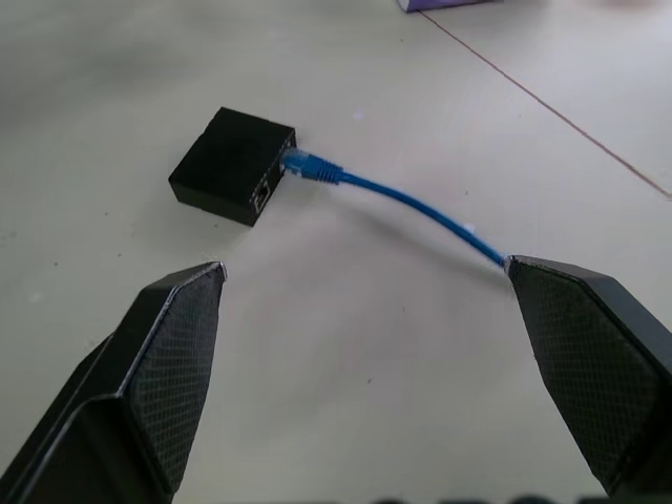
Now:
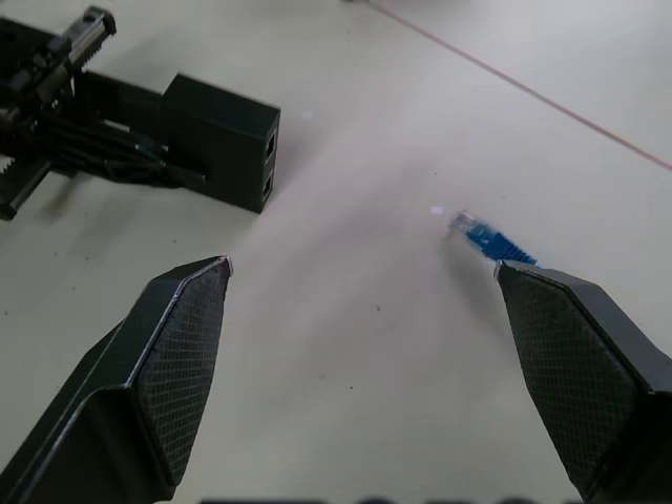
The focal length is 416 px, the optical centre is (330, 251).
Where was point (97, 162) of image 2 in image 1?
moved
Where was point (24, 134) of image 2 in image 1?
moved
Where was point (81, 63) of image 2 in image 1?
moved
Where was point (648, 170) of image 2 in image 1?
[655, 222]
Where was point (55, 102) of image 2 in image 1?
moved
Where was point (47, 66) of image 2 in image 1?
moved
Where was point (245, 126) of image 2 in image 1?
moved
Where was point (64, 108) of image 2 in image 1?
moved
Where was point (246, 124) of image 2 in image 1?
moved
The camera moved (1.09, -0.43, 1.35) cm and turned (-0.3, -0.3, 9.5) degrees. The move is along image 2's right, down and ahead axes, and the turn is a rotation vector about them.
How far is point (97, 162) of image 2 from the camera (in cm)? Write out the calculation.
Same point in image 1: it moved, so can't triangulate
Depth by eye ~ 18.0 cm
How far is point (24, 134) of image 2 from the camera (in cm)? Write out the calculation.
Same point in image 1: it moved, so can't triangulate
Depth by eye ~ 17.0 cm
